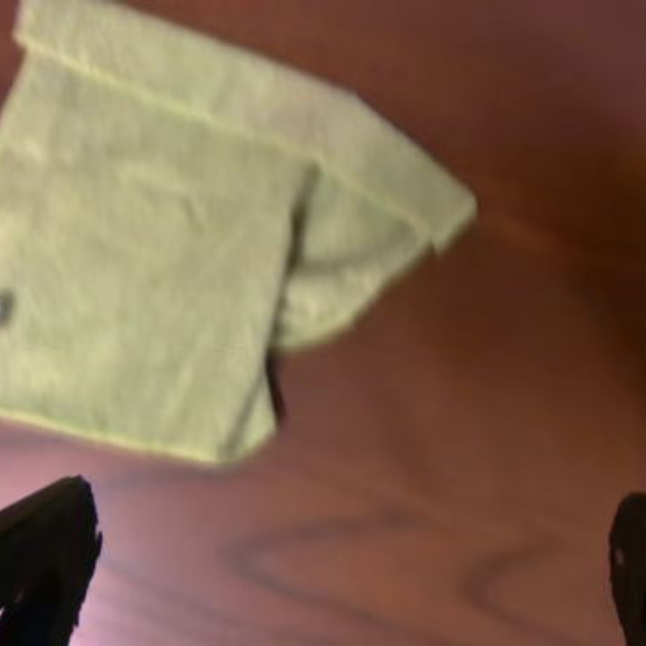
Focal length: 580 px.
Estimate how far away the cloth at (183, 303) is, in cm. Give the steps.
Physical size ≈ 24.5 cm
Endpoints: (136, 449), (264, 57)
Size in pixels = √((264 - 136)² + (449 - 57)²) = 412 px
Depth = focal length · physical size / size in pixels = 580 · 24.5 / 412 = 34.5 cm
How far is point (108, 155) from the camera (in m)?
0.350
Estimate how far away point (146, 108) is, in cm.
35.5
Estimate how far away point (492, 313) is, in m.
0.371
